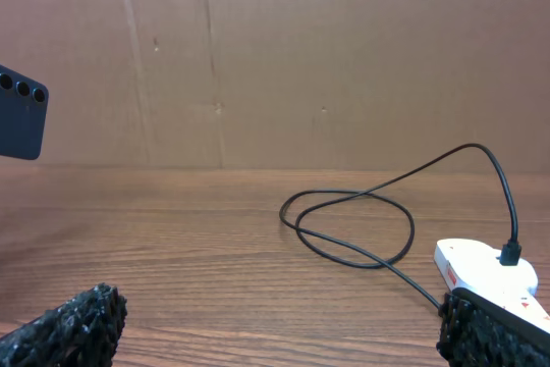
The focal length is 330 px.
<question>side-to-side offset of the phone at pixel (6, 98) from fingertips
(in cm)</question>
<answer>left: 24.3 cm</answer>
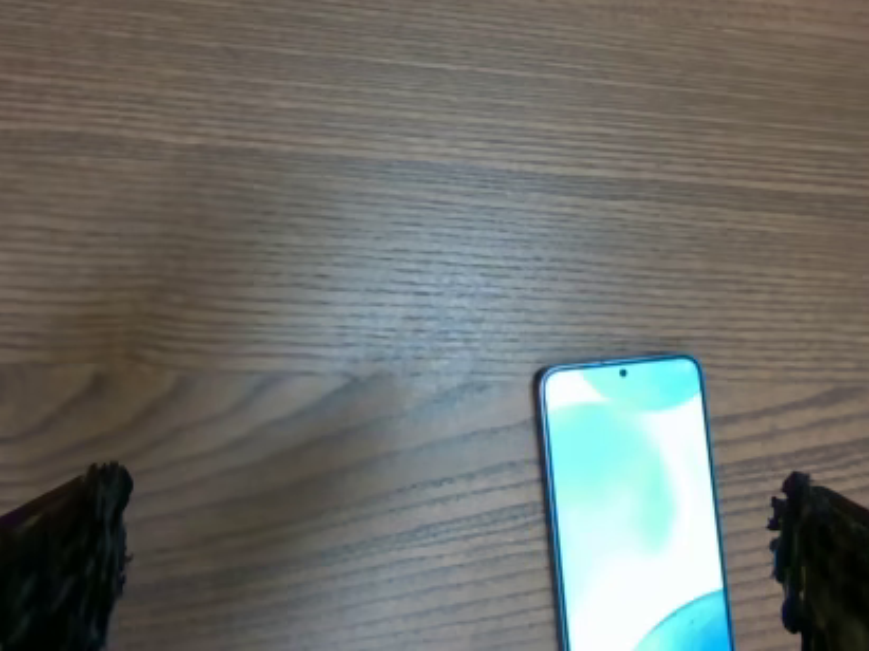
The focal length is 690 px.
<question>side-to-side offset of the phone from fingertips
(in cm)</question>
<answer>right: 7.3 cm</answer>
